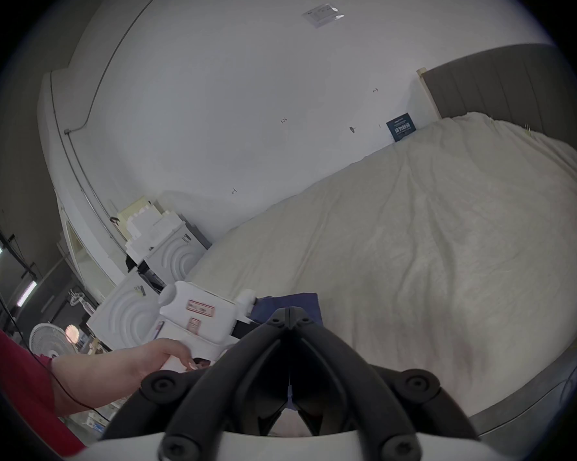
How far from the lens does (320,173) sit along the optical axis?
3.958 feet

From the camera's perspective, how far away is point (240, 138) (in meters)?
1.18

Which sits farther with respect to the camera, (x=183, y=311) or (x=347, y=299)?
(x=347, y=299)

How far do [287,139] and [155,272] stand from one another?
1358 mm

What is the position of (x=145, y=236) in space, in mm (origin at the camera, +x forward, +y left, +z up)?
(1212, 1165, -42)

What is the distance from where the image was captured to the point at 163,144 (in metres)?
1.30

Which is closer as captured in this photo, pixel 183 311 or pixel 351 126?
pixel 183 311

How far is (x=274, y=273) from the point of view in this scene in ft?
1.79

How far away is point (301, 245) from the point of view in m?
0.58

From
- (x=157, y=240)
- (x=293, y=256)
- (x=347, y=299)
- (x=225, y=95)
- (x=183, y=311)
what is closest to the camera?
(x=183, y=311)

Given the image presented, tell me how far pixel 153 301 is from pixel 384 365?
4.670 ft

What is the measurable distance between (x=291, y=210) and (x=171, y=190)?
1334 mm

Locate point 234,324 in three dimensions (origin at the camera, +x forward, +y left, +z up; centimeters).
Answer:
(21.8, 7.2, -12.5)

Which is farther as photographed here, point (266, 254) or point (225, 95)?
point (225, 95)

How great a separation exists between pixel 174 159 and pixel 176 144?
149 mm

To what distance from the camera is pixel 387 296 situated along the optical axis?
0.898 ft

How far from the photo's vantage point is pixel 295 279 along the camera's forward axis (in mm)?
461

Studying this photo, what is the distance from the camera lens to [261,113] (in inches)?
41.82

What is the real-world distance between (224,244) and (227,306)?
3.577 feet

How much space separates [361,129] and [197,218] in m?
1.59

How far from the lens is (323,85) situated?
35.30 inches

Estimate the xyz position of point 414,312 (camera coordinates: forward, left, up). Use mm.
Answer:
(218, -191, -124)

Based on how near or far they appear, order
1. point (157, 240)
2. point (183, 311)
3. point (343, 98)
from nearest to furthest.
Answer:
point (183, 311), point (343, 98), point (157, 240)
